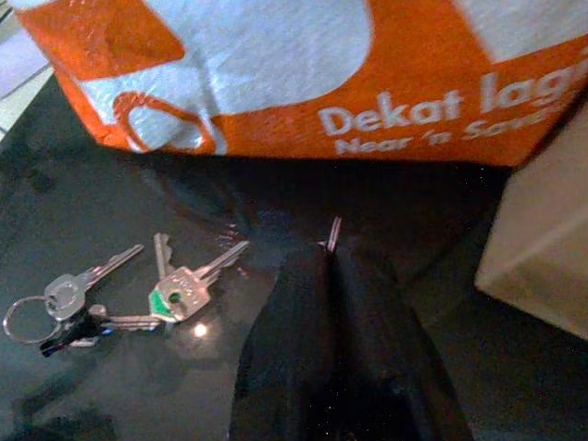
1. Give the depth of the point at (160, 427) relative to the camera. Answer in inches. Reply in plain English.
It's roughly 6.4 inches from the lens.
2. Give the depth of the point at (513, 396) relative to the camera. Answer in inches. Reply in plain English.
It's roughly 6.2 inches from the lens.
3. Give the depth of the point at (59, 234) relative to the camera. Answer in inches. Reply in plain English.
It's roughly 8.1 inches from the lens.
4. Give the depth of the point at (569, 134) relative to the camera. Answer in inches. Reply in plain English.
It's roughly 5.7 inches from the lens.
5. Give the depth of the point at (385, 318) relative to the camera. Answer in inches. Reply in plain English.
It's roughly 2.6 inches from the lens.
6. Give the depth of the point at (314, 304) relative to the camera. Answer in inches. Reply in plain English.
It's roughly 2.8 inches from the lens.
